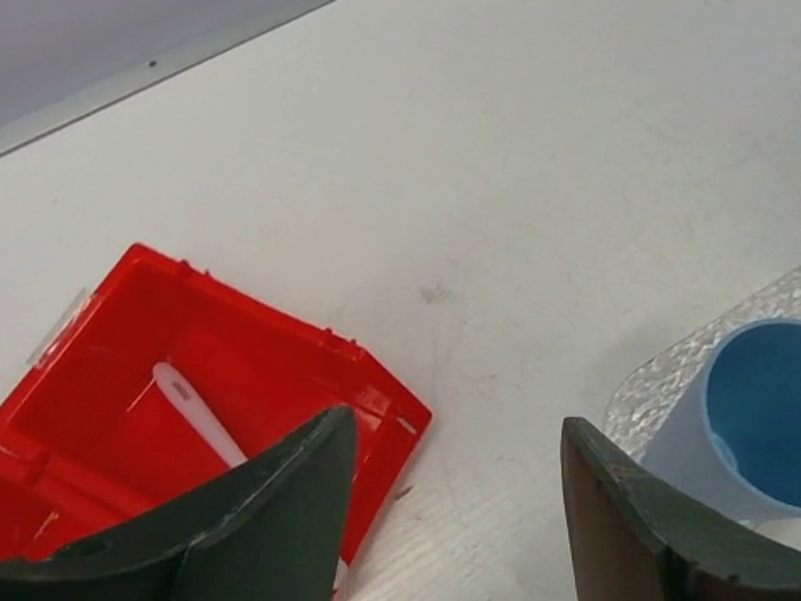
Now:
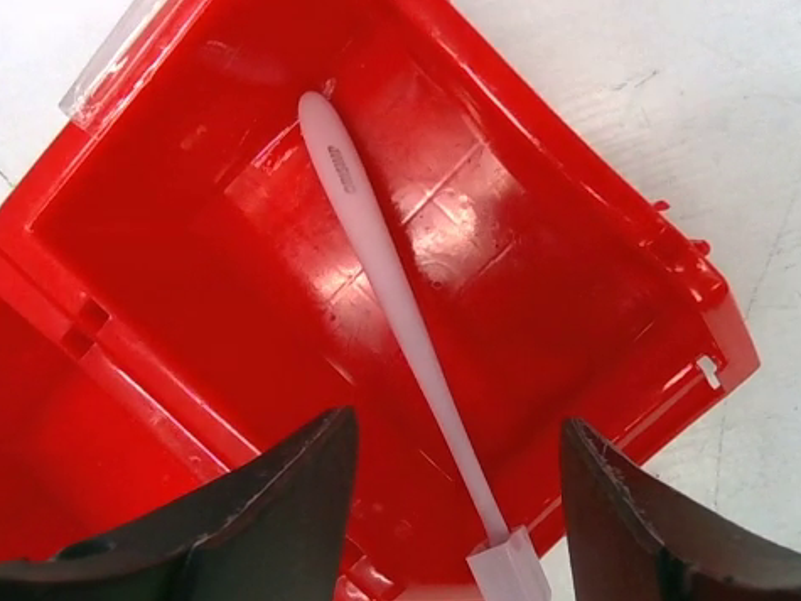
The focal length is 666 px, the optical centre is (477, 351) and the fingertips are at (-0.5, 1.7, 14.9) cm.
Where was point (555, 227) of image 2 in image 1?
[301, 373]
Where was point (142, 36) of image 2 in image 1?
[67, 326]
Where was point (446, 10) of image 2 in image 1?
[212, 281]
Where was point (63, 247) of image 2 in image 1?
[25, 432]
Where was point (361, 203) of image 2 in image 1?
[194, 402]
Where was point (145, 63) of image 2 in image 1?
[70, 335]
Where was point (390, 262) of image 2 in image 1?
[214, 424]
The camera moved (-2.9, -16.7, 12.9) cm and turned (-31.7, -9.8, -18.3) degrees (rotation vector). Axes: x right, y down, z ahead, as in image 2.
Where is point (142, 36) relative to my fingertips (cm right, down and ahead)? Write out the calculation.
Same point in image 1: (67, 326)
Lens distortion: small
Corrected for the turn = (67, 326) rotated by (31.7, 9.8, 18.3) degrees = (228, -211)
Shift in y = -211 − 36 = -247 px
Pixels from centre = -211 − 351 = -562 px
Depth = (focal length × move down − pixels from centre × move ahead) / shift = (666 × (-16.7) − (-562) × 12.9) / (-247) = (-11122.2 − (-7249.8)) / (-247) = -3872.4 / (-247) = 15.7 cm
Right of the camera ≈ -8.1 cm
Down from the camera ≈ -7.5 cm
Offset = (right, down, depth) − fingertips = (-8.1, -7.5, 15.7) − (-0.5, 1.7, 14.9) = (-7.6, -9.2, 0.8) cm
Between the fingers? no
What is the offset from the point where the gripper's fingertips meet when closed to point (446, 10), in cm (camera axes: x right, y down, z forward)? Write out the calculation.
Same point in image 1: (212, 281)
Lens distortion: small
Corrected for the turn = (212, 281) rotated by (31.7, 9.8, 18.3) degrees = (393, -231)
Shift in y = -231 − 10 = -241 px
Pixels from centre = -231 − 351 = -582 px
Depth = (focal length × move down − pixels from centre × move ahead) / shift = (666 × (-16.7) − (-582) × 12.9) / (-241) = (-11122.2 − (-7507.8)) / (-241) = -3614.4 / (-241) = 15.0 cm
Right of the camera = (x − centre x) × depth / focal length = (446 − 477) × 15.0 / 666 = -0.7 cm
Down from the camera = (y − centre y) × depth / focal length = (10 − 351) × 15.0 / 666 = -7.7 cm
Offset = (right, down, depth) − fingertips = (-0.7, -7.7, 15.0) − (-0.5, 1.7, 14.9) = (-0.2, -9.4, 0.1) cm
Between the fingers? no
